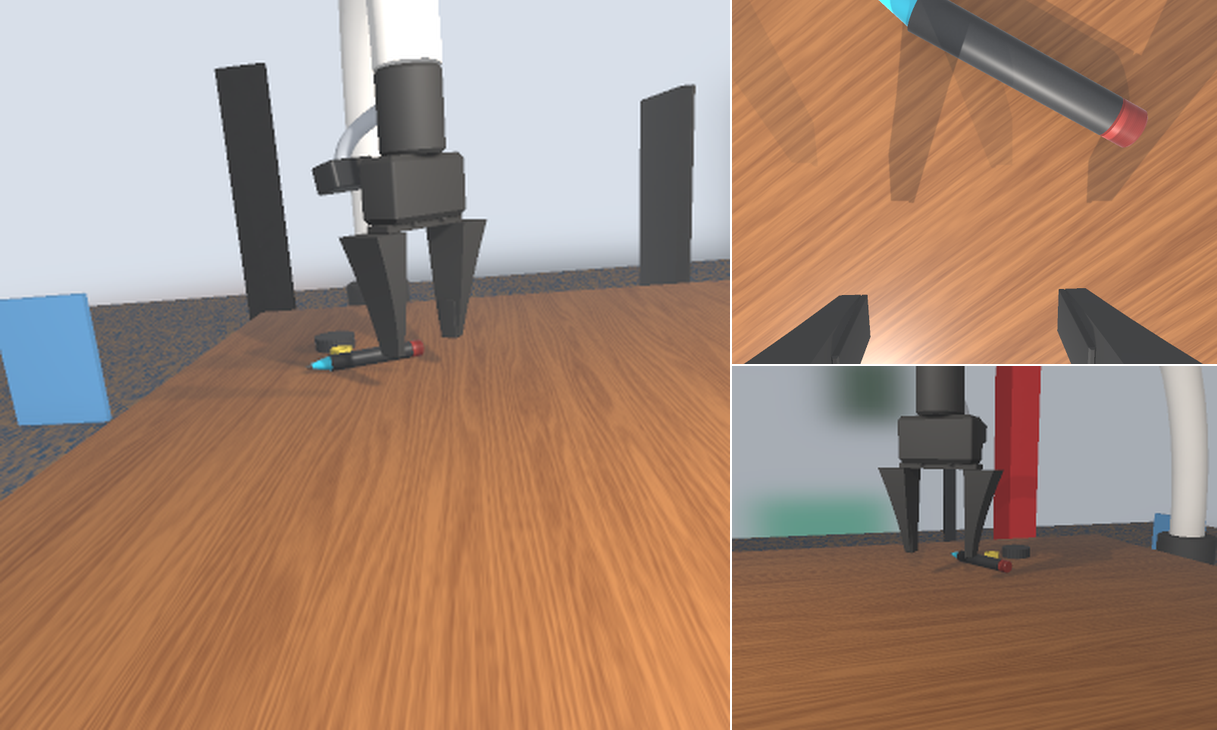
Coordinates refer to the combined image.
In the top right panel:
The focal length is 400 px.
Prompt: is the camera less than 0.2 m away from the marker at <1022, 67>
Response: yes

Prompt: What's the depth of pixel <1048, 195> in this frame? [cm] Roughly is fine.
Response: 16 cm

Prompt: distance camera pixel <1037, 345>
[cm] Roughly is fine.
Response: 17 cm

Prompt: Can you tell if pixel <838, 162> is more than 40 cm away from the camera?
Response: no

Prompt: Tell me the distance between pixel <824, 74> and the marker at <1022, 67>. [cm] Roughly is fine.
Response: 7 cm

